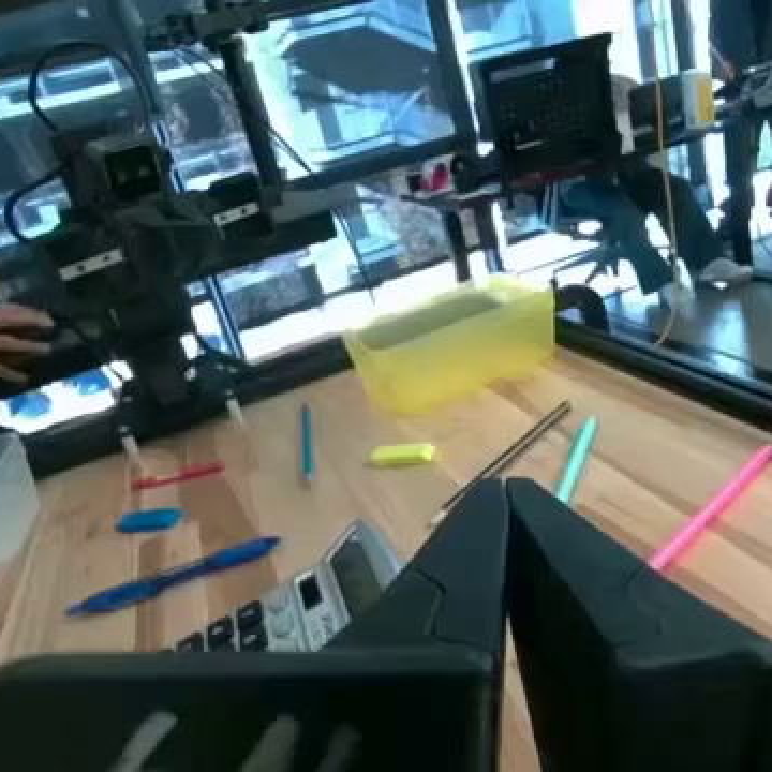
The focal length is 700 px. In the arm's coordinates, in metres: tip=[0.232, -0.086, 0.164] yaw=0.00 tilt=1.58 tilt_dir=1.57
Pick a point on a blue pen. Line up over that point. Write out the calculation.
Blue pen: at (138, 590)
Where the gripper would land: below the image
Offset right in the image ≈ -0.258 m
Offset up in the image ≈ 0.285 m
Image right, in the arm's axes = (cos(yaw), sin(yaw)) = (cos(0.00), sin(0.00)) = (1.000, 0.000)
Image up, in the arm's axes = (-sin(yaw), cos(yaw)) = (0.000, 1.000)
Move = offset right · image right + offset up · image up = -0.258 · (1.000, 0.000) + 0.285 · (0.000, 1.000) = (-0.258, 0.285) m
Target = tip + move = (0.232, -0.086) + (-0.258, 0.285) = (-0.026, 0.199) m
Distance to move = √((-0.258)² + 0.285²) = 0.384 m
Already lined up (within 0.02 m)? 0.384 ≥ 0.02, so no
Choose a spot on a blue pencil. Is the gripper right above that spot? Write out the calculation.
Blue pencil: at (590, 425)
Where the gripper would land: below the image
Offset right in the image ≈ 0.061 m
Offset up in the image ≈ 0.374 m
Image right, in the arm's axes = (cos(yaw), sin(yaw)) = (cos(0.00), sin(0.00)) = (1.000, 0.000)
Image up, in the arm's axes = (-sin(yaw), cos(yaw)) = (0.000, 1.000)
Move = offset right · image right + offset up · image up = 0.061 · (1.000, 0.000) + 0.374 · (0.000, 1.000) = (0.061, 0.374) m
Target = tip + move = (0.232, -0.086) + (0.061, 0.374) = (0.293, 0.288) m
Distance to move = √(0.061² + 0.374²) = 0.379 m
Lined up (within 0.02 m)? 0.379 ≥ 0.02, so no
